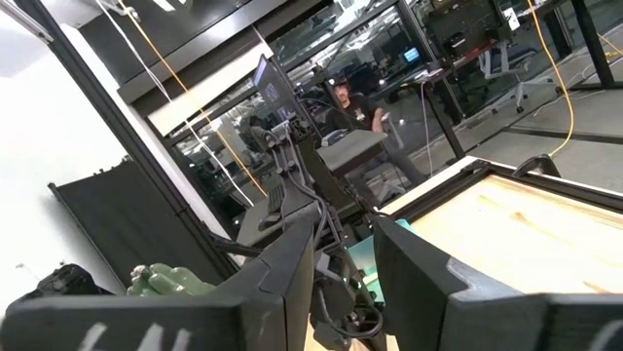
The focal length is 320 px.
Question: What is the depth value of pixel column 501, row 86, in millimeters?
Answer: About 3652 millimeters from the camera.

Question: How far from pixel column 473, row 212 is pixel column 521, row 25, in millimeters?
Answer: About 2272 millimeters, straight-line.

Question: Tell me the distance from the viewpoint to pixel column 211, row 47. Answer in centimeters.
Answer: Depth: 345.9 centimeters.

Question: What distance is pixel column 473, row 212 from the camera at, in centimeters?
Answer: Approximately 72.8 centimeters.

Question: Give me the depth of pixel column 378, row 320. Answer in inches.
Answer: Somewhere near 17.1 inches.

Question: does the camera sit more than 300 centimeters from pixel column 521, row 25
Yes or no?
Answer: No

